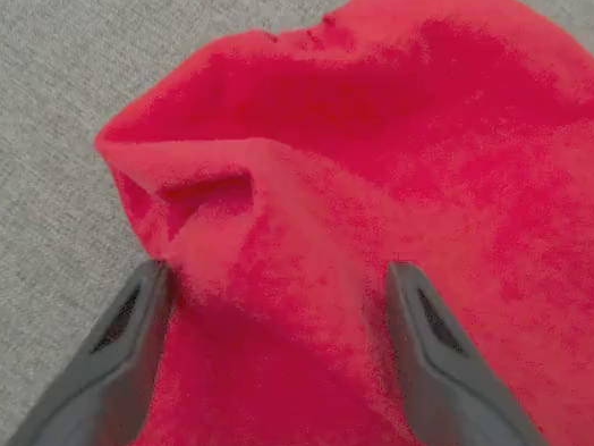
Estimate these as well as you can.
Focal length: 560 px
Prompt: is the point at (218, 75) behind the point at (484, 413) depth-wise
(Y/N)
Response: Y

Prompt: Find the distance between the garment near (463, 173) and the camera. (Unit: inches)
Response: 6.0 inches

